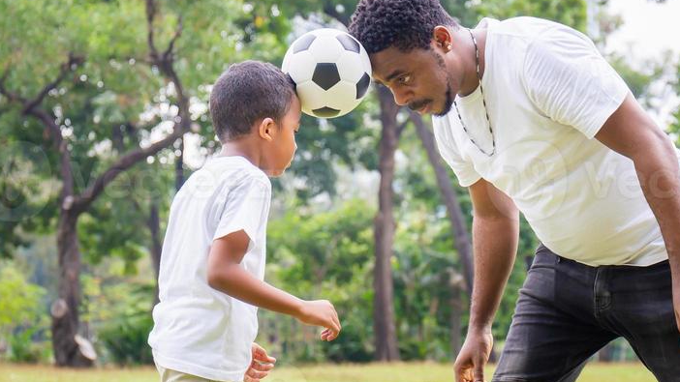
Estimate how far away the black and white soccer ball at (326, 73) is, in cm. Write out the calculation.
Edges: (326, 27), (326, 119)
Real span ~ 29.3 cm
Apparent span = 119 - 27 = 92 px
Focal length ~ 1150 px
Depth = focal length * real span / apparent span = 1150 * 29.3 / 92 = 366.2 cm
